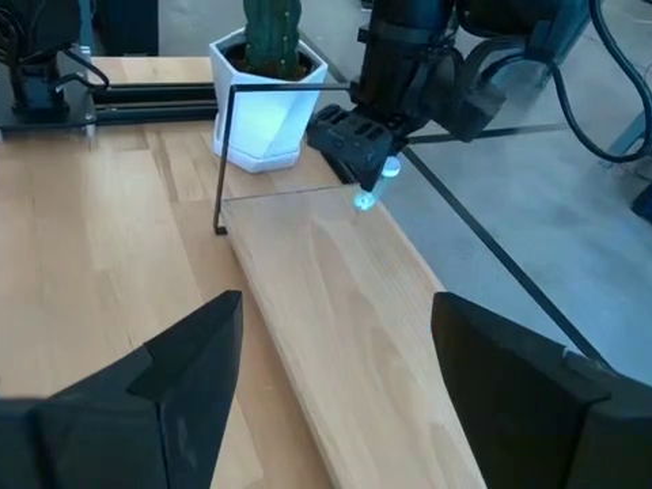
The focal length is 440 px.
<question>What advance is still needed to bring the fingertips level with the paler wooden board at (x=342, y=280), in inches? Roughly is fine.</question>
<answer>About 12in</answer>
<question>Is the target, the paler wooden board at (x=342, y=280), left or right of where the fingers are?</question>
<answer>Right</answer>
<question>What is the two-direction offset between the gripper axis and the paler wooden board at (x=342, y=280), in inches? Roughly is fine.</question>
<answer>Right by 1in, down by 5in</answer>
